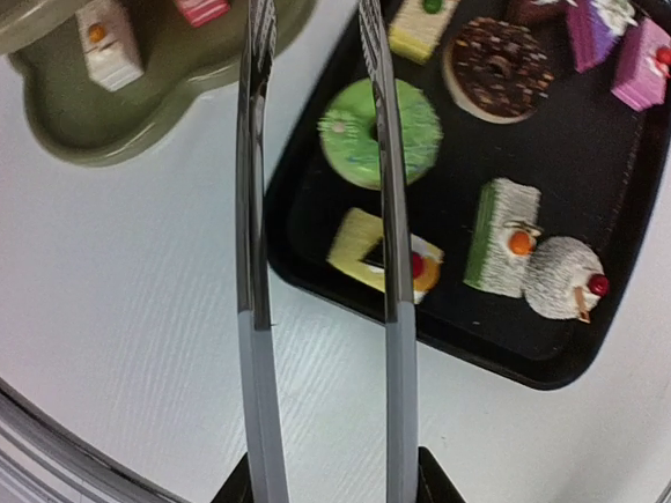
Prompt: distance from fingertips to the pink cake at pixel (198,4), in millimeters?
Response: around 263 millimeters

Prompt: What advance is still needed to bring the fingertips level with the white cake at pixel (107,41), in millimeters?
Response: around 179 millimeters

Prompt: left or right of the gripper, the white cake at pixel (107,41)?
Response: left

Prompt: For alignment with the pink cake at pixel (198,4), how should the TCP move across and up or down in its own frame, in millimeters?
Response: left 88 millimeters; up 147 millimeters

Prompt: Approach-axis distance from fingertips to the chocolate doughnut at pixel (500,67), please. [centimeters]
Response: around 17.6 centimeters

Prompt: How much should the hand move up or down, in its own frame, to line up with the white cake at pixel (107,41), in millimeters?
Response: up 130 millimeters

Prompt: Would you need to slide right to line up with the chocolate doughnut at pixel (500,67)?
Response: yes

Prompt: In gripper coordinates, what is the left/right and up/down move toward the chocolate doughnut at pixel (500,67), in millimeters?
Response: right 99 millimeters; up 104 millimeters

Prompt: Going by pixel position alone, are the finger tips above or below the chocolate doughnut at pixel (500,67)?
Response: below

